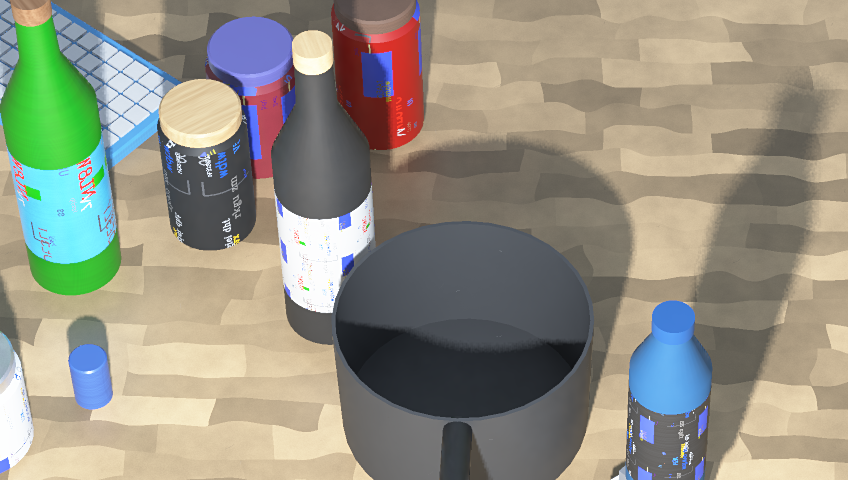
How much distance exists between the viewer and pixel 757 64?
2.584m

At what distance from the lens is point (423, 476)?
2.243 meters

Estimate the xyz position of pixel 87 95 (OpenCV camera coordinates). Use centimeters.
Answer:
(-26.2, -11.3, 230.1)

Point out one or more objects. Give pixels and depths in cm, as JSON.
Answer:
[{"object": "bottle", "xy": [58, 161], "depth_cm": 230.9}]

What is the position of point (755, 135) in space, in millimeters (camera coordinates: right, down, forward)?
(283, -89, 2527)

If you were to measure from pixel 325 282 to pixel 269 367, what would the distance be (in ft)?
0.307

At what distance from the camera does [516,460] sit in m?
2.232

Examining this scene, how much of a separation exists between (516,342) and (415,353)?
8.2cm

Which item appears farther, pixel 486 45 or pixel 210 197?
pixel 486 45

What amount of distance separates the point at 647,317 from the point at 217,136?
1.237 feet

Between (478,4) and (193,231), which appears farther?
(478,4)

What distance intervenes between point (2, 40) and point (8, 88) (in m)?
0.325

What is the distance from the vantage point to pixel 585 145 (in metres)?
2.524

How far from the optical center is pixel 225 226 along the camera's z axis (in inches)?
95.65

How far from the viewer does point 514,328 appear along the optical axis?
2.385 meters

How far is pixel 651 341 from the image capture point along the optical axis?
6.805 feet

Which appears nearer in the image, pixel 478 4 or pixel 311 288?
pixel 311 288

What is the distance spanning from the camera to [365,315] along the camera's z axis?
233.1 cm
